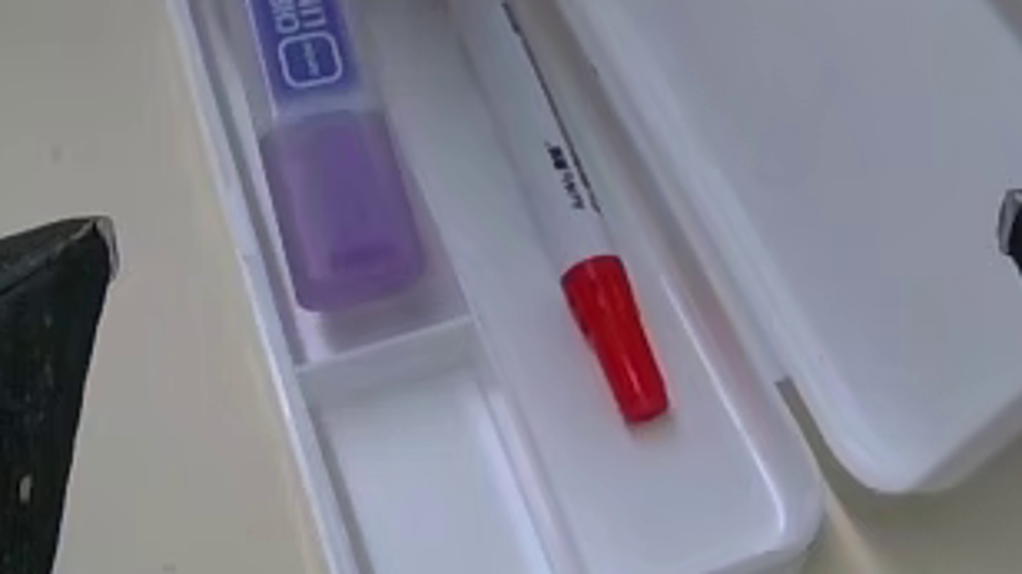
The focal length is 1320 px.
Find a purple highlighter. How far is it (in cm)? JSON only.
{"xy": [346, 230], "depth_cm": 25.6}
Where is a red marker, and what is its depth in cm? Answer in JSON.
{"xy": [555, 180], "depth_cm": 28.0}
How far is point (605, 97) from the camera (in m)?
0.31
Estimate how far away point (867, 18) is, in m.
0.24
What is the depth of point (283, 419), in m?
0.26
